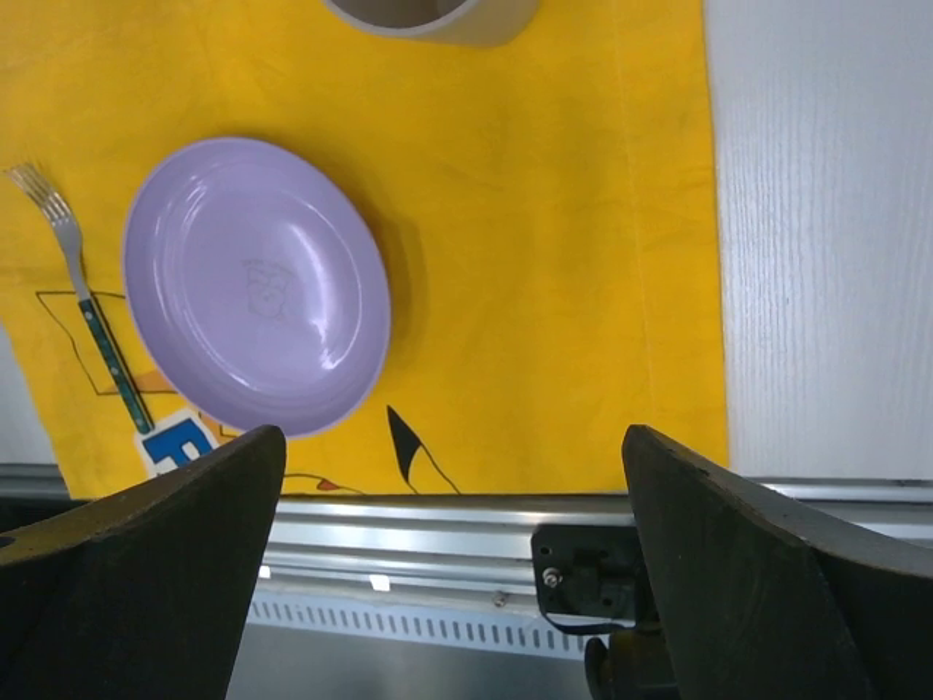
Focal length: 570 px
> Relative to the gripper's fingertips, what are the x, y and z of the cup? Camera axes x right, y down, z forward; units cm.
(0.8, -15.1, 7.5)
